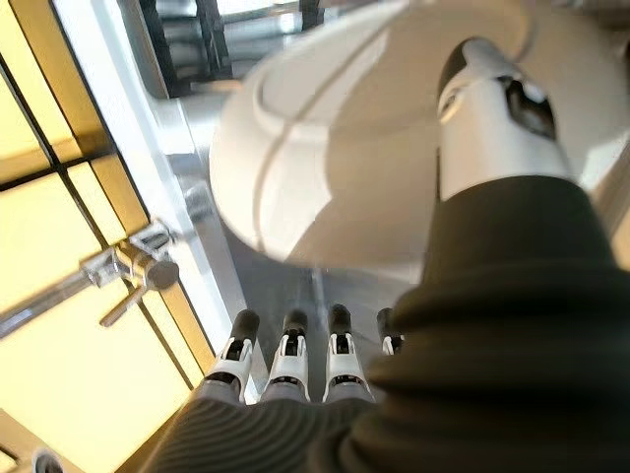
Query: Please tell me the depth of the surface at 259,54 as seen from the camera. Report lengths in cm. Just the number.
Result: 30.5
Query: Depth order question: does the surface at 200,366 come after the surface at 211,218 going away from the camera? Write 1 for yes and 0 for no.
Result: 1
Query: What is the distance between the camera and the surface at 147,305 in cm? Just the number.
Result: 50.3
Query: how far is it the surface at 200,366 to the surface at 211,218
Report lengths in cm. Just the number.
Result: 38.8
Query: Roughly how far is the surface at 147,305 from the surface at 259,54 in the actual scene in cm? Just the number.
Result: 41.6
